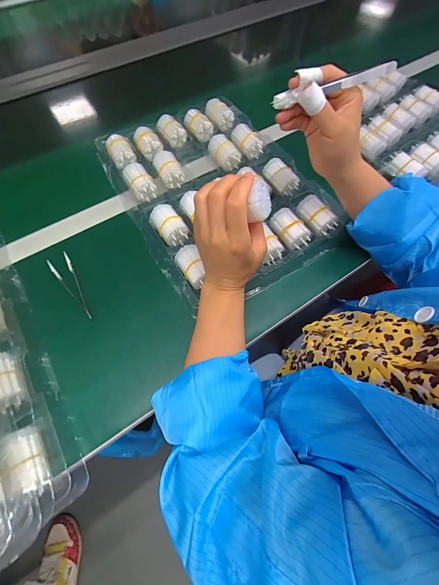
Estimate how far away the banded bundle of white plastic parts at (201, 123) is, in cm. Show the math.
Endpoints: (186, 112), (211, 138)
Real size ≈ 6.8 cm
Apparent size = √((211 − 186)² + (138 − 112)²) = 36 px
Focal length ≈ 260 px
Distance from the camera = focal length × real size ÷ apparent size = 260 × 6.8 ÷ 36 = 49.1 cm
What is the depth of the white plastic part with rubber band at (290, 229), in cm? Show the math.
Endpoints: (277, 211), (305, 246)
Real size ≈ 6.8 cm
Apparent size = √((305 − 277)² + (246 − 211)²) = 45 px
Distance from the camera = focal length × real size ÷ apparent size = 260 × 6.8 ÷ 45 = 39.3 cm
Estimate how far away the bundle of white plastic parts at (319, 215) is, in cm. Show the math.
Endpoints: (304, 198), (333, 230)
Real size ≈ 6.8 cm
Apparent size = √((333 − 304)² + (230 − 198)²) = 43 px
Distance from the camera = focal length × real size ÷ apparent size = 260 × 6.8 ÷ 43 = 41.1 cm
